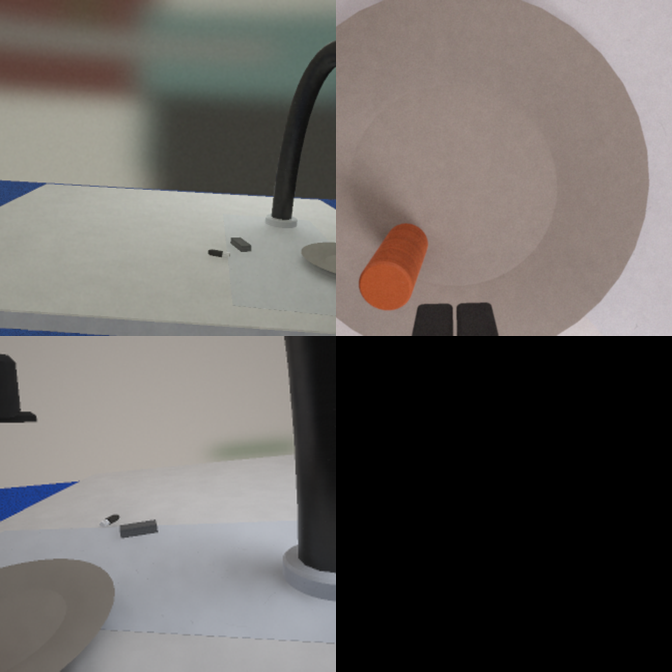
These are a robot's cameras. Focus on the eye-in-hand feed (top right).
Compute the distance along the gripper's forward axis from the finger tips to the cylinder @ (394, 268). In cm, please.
Ignoring sideways offset, the cylinder @ (394, 268) is ahead of the fingertips along the approach axis by 6.5cm.
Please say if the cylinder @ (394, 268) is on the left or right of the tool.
The cylinder @ (394, 268) lies to the gripper's left.
